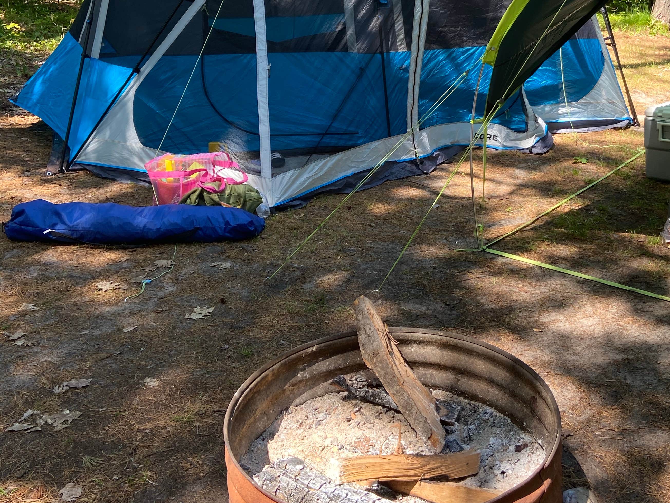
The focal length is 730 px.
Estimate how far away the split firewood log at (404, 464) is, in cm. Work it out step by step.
Edges: (333, 469), (479, 463)
Real size ≈ 38.3 cm
Size in the image = √((479 − 333)² + (469 − 463)²) = 146 px
Depth = focal length × real size / size in the image = 730 × 38.3 / 146 = 191.5 cm
